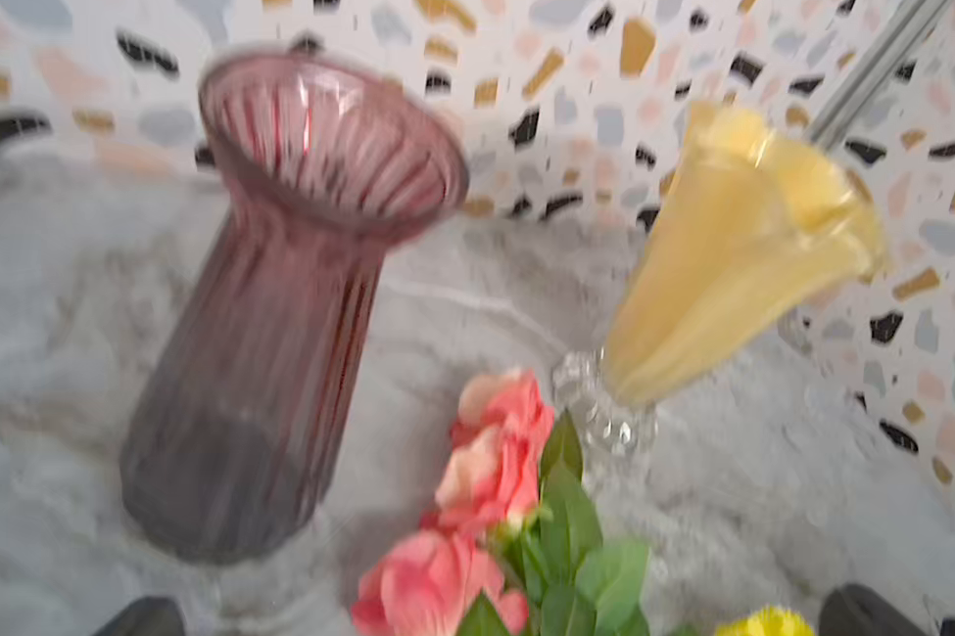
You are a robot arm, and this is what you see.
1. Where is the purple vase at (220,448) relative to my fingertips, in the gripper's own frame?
Left 12.0 cm, then down 11.2 cm, then forward 15.5 cm
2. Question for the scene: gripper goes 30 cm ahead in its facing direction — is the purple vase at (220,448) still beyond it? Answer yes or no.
No
